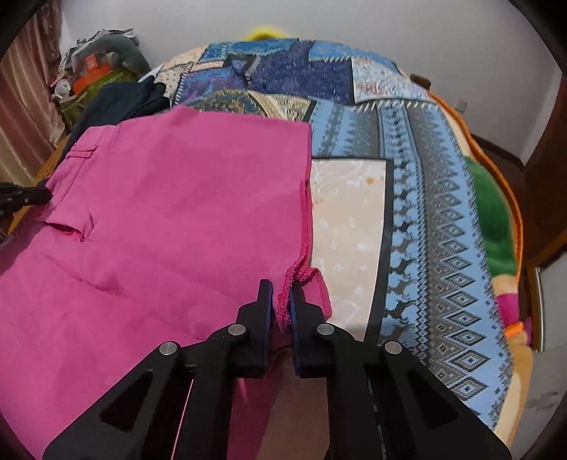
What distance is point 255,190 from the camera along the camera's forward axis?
17.1cm

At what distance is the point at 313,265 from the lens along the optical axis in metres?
0.14

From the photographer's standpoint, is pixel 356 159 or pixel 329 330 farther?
pixel 356 159

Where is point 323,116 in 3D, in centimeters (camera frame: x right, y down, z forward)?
(5.5, -14.2, 23.2)

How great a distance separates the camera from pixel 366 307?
110 mm

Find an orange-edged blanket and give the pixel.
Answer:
(496,212)

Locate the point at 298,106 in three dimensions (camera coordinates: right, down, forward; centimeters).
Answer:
(2.6, -15.8, 23.5)

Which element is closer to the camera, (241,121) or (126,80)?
(241,121)

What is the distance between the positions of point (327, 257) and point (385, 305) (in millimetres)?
49

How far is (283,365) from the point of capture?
0.10 metres

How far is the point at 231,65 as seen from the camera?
1.236ft

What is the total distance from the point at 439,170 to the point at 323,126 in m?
0.14

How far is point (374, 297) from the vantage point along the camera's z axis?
4.45 inches

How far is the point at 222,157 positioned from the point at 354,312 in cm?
16.6

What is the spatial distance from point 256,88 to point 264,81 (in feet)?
0.10

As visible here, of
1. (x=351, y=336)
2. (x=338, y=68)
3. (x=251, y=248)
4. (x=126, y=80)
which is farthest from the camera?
(x=126, y=80)

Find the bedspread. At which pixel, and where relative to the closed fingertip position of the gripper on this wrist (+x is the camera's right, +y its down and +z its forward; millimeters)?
(443,198), offset (135, -66, 11)

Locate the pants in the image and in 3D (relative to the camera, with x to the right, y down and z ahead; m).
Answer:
[170,198], at (-0.089, -0.030, 0.165)

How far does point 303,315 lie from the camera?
89mm

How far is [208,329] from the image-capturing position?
10.8 centimetres
